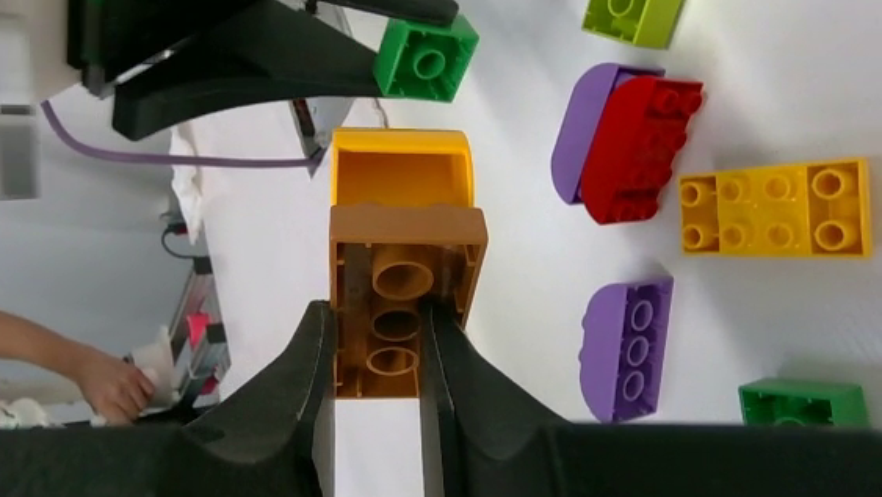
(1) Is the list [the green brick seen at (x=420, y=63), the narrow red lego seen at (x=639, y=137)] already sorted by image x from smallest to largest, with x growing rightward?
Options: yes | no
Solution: yes
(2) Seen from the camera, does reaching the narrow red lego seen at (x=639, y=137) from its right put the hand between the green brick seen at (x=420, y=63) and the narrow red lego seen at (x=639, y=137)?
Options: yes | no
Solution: no
